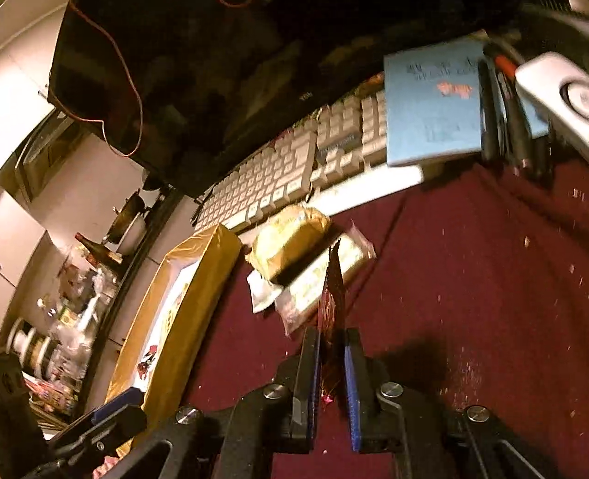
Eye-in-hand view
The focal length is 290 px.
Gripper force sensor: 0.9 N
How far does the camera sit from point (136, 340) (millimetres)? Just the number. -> 420
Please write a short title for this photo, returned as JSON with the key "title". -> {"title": "Gripper Over a Cluttered Maroon Desk"}
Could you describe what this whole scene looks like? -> A dark maroon surface holds a computer keyboard, a blue book or box, some pens and a couple of small wrapped items, with a yellow-sided box at its edge. Dark gripper fingers reach in from the bottom, and a cluttered area with shelves is visible on the left. The view is tilted, with a large black panel at the top.
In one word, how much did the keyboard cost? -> Unknown
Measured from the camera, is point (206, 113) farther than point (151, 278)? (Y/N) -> N
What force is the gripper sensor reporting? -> 0.9 N
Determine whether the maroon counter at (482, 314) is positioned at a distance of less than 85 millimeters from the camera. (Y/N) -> N
